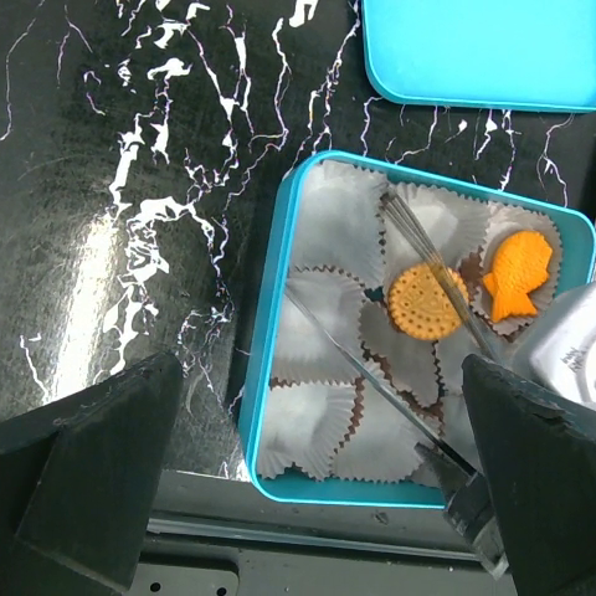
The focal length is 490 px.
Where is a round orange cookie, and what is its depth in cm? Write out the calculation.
Pixel: (421, 309)
Edges: (400, 276), (438, 339)
Apparent size = sqrt((438 - 400)^2 + (339 - 276)^2) = 74 px
Real size: about 4.5 cm
Distance = focal length * real size / apparent size = 490 * 4.5 / 74 = 29.8 cm
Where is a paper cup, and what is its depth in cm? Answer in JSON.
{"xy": [342, 224], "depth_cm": 28.1}
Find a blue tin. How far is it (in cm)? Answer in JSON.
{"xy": [507, 55], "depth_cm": 31.5}
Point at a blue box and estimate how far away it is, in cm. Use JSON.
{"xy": [292, 487], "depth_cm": 27.2}
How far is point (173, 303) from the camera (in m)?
0.281
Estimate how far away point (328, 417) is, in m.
0.286
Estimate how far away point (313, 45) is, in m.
0.284
